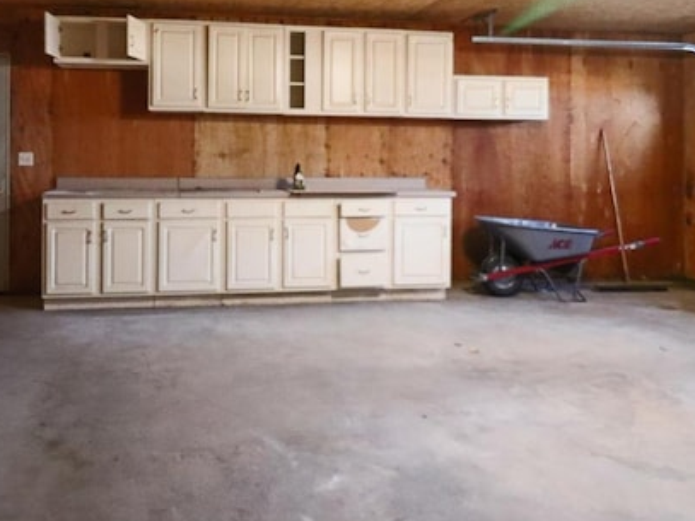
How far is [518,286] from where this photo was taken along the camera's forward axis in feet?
23.2

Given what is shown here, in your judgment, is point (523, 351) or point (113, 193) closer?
point (523, 351)

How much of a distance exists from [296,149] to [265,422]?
3966mm

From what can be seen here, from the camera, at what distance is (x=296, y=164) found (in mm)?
7105

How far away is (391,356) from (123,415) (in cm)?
177

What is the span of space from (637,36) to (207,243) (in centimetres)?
468

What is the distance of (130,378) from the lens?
4260mm

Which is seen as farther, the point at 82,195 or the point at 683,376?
the point at 82,195

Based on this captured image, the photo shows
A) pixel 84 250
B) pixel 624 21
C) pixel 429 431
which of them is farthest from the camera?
pixel 624 21

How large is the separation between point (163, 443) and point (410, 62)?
182 inches

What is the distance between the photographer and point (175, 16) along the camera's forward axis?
22.3 feet

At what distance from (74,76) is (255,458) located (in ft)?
15.6

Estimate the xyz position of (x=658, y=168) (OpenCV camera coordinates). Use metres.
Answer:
(3.09, -0.92, 8.01)

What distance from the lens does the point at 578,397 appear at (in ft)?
13.2

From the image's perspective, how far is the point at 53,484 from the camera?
284 centimetres

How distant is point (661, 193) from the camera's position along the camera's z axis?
316 inches

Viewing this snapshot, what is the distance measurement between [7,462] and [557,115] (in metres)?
6.14

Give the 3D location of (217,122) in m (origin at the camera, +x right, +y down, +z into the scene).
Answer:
(-1.14, -1.21, 6.96)

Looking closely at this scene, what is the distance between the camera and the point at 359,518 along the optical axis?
2620mm

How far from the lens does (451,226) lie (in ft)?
24.5

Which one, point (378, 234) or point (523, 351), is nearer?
point (523, 351)

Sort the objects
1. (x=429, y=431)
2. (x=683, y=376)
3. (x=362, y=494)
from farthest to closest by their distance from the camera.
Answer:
(x=683, y=376)
(x=429, y=431)
(x=362, y=494)

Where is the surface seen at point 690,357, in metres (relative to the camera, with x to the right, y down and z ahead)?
(2.05, 0.58, 4.84)
